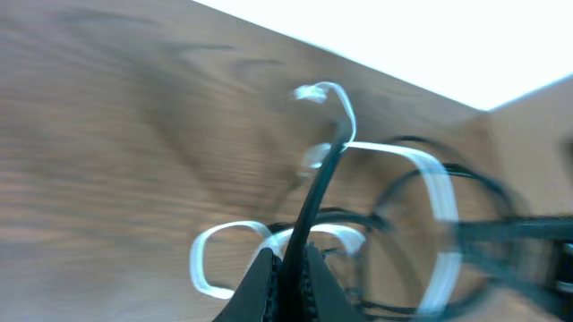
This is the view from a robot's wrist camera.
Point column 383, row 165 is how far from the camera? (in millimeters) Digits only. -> 543
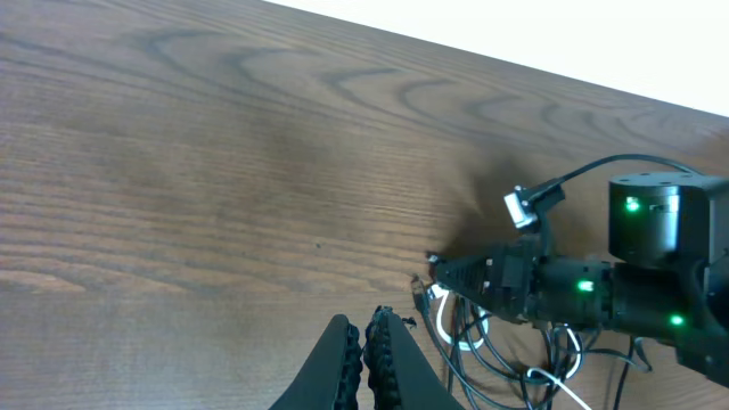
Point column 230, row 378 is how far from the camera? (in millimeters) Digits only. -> 304
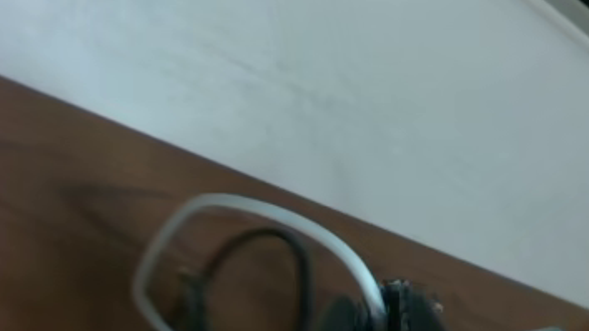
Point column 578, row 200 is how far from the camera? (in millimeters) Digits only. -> 691
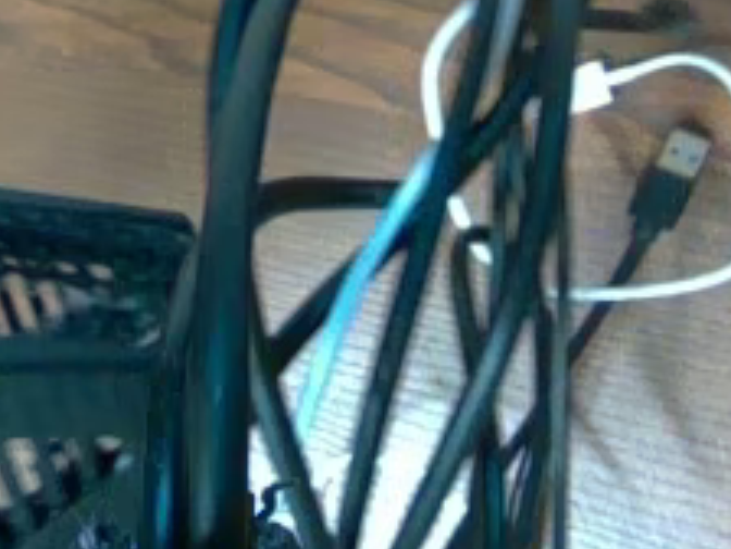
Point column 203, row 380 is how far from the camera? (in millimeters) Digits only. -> 89
